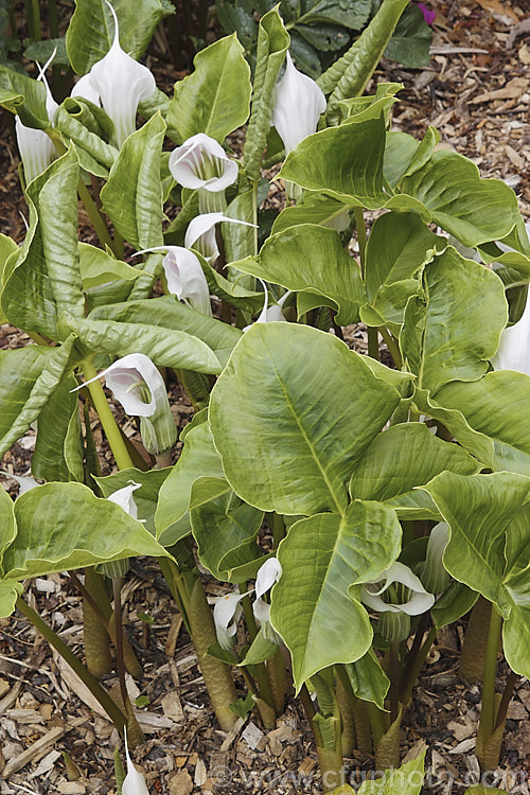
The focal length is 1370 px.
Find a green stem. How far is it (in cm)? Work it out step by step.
Pixel: (490, 675)
Edges: (484, 744), (494, 605)
Apparent size = sqrt((494 - 484)^2 + (744 - 605)^2) = 139 px
Actual size ≈ 11.1 cm
Distance = focal length * actual size / apparent size = 1370 * 11.1 / 139 = 109.4 cm
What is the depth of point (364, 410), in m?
0.962
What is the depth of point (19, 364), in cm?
104.7
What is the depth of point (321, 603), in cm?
95.0
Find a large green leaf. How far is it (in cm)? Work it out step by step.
Pixel: (295, 417)
Edges: (284, 512), (307, 328)
Apparent size = sqrt((307 - 284)^2 + (512 - 328)^2) = 185 px
Actual size ≈ 13.0 cm
Distance = focal length * actual size / apparent size = 1370 * 13.0 / 185 = 96.3 cm
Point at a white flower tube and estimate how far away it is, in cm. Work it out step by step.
Pixel: (37, 138)
Edges: (28, 184), (54, 50)
Apparent size = sqrt((54 - 28)^2 + (184 - 50)^2) = 136 px
Actual size ≈ 12.3 cm
Distance = focal length * actual size / apparent size = 1370 * 12.3 / 136 = 123.9 cm
